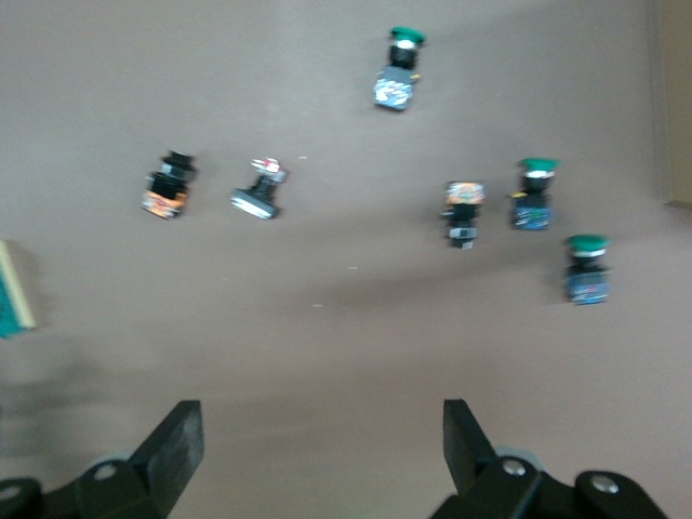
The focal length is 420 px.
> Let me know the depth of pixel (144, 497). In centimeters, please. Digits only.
9.3
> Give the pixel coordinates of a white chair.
no white chair in view
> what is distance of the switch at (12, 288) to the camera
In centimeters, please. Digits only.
53.8
